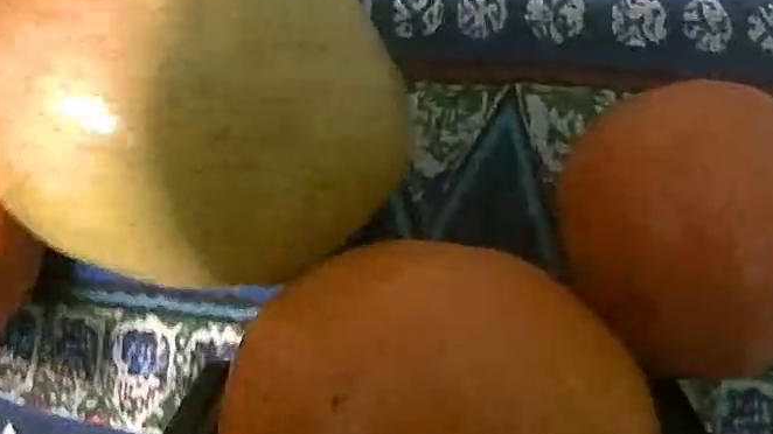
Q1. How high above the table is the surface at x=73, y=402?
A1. 0.0 centimeters

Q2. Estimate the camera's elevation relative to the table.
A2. 13.2 centimeters

